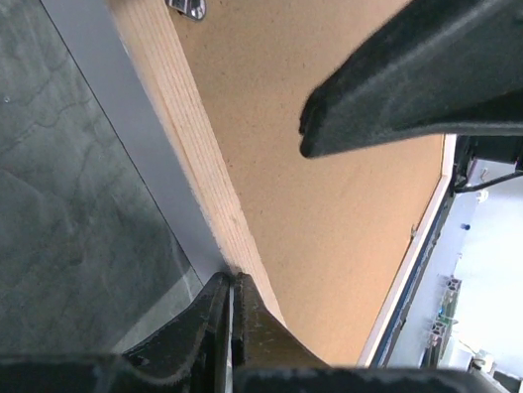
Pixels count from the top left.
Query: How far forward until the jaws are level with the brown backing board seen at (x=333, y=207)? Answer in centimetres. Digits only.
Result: 7.1
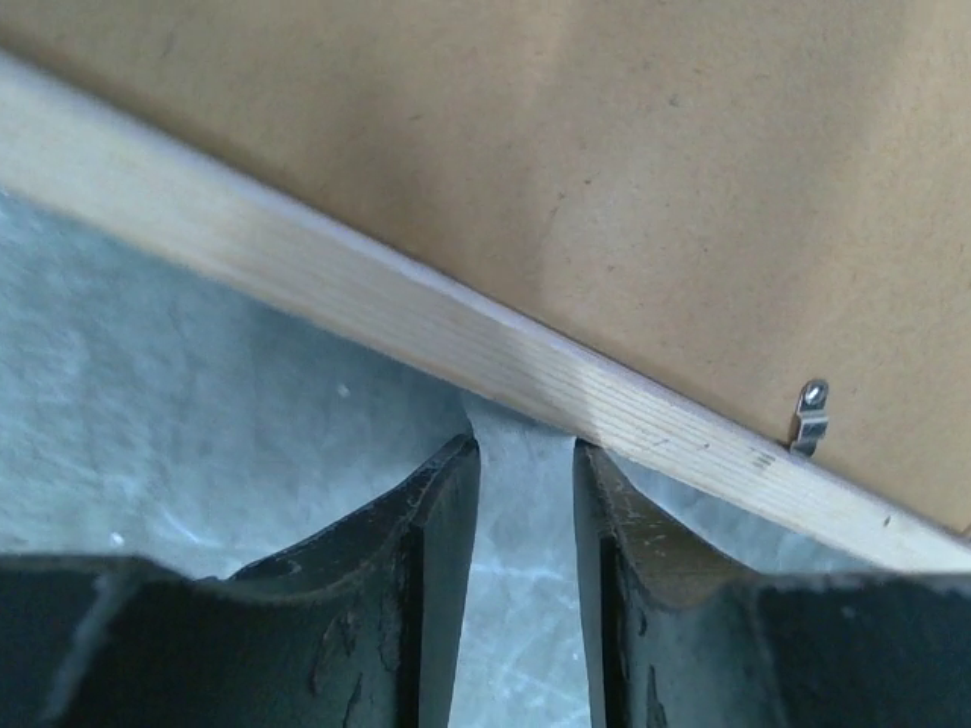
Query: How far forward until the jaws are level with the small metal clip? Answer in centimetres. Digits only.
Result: 1.9
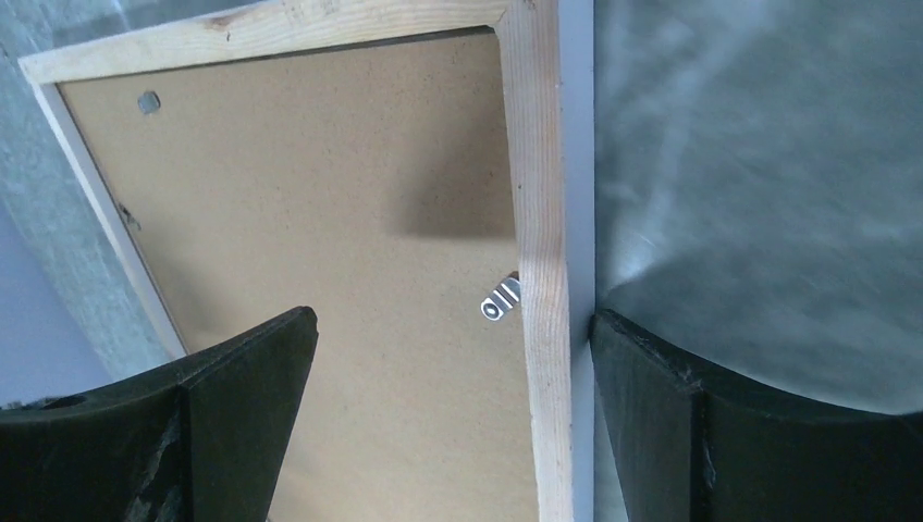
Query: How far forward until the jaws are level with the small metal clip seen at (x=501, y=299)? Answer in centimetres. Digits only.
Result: 1.3
